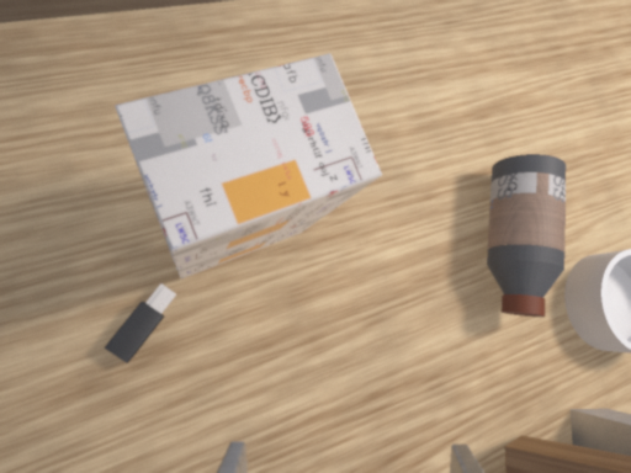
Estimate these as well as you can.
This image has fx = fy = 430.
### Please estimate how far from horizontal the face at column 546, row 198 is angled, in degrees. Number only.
11

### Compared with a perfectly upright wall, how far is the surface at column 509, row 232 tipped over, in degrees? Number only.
25

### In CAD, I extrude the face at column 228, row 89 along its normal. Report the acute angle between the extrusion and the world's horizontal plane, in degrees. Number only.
90

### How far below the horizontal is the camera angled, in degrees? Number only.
71

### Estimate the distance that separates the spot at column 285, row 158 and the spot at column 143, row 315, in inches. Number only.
6

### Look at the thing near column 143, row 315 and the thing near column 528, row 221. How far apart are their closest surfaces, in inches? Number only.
9

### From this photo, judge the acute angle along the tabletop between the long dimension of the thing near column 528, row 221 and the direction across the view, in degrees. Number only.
82

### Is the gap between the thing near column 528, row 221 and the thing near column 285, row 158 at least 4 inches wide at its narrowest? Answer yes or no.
Yes

